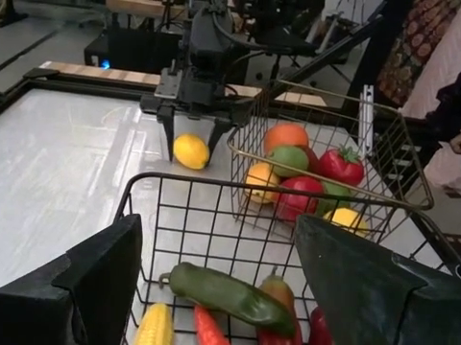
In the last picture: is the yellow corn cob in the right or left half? left
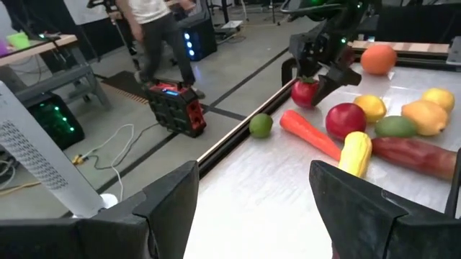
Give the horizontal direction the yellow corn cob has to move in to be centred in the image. left
